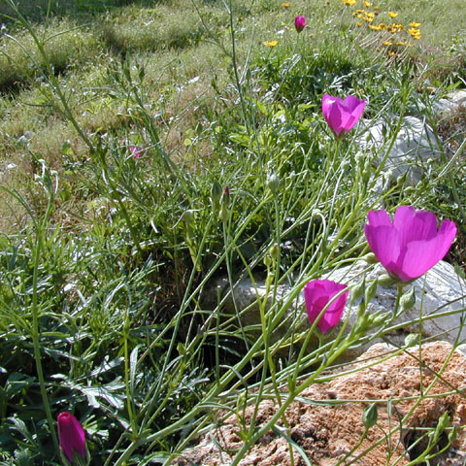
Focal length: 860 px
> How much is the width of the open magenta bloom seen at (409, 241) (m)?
0.050 m
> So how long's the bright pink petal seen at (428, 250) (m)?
0.040 m
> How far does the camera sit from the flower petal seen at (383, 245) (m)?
0.498 m
